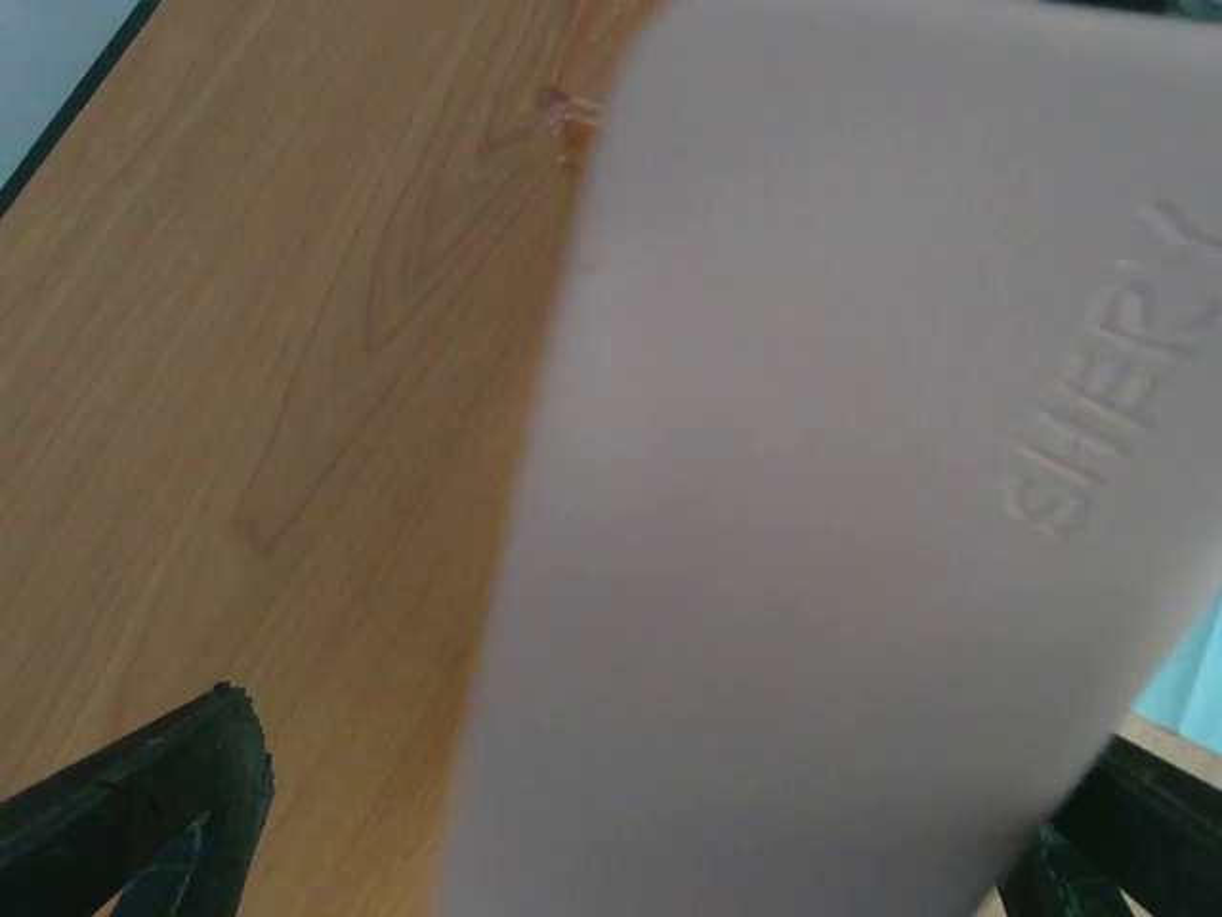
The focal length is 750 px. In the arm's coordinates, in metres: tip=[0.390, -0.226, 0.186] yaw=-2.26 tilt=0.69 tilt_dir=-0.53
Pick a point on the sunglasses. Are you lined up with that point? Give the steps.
Sunglasses: pixel (564, 109)
Going straight down, the gripper lands at: (682, 682)
Gap right in the image ≈ -0.041 m
Gap up in the image ≈ 0.233 m
Image right, in the arm's axes = (cos(yaw), sin(yaw)) = (cos(-2.26), sin(-2.26)) = (-0.636, -0.772)
Image up, in the arm's axes = (-sin(yaw), cos(yaw)) = (0.772, -0.636)
Move = gap right × image right + gap up × image up = -0.041 × (-0.636, -0.772) + 0.233 × (0.772, -0.636) = (0.206, -0.117) m
New position = tip + move = (0.390, -0.226) + (0.206, -0.117) = (0.596, -0.343) m
Distance to move = √(0.206² + (-0.117)²) = 0.237 m
Lined up (within 0.02 m)? 0.237 ≥ 0.02, so no
